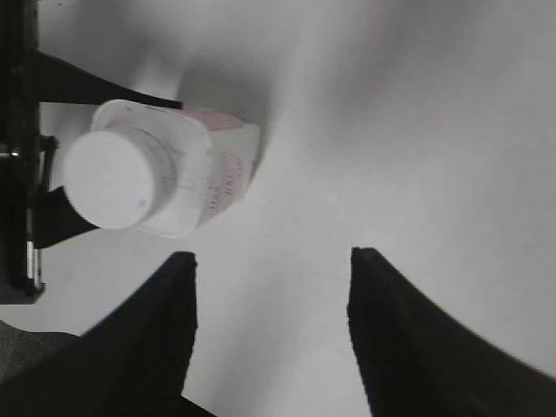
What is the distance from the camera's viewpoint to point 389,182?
26.8cm

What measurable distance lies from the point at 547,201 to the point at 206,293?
0.22 metres

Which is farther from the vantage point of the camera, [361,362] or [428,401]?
[361,362]

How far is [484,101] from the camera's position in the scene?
0.804ft

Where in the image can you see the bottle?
[207, 175]

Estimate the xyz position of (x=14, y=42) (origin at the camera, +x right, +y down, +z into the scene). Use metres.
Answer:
(-0.126, -0.079, 0.210)

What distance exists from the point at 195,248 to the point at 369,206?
4.87 inches

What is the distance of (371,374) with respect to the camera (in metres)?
0.10

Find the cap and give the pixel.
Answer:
(110, 176)

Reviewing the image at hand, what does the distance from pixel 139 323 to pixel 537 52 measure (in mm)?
244

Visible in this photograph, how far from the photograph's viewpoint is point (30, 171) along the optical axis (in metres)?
0.23

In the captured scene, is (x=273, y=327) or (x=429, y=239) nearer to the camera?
(x=429, y=239)

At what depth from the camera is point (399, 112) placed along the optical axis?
256 mm

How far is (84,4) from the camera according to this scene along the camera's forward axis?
11.23 inches

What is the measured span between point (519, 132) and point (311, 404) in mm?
222

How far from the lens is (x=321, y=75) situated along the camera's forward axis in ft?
0.86

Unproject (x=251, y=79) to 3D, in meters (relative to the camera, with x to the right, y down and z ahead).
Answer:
(-0.017, -0.080, 0.272)

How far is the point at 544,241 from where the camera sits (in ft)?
0.84

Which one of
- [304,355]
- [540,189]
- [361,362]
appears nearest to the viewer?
[361,362]
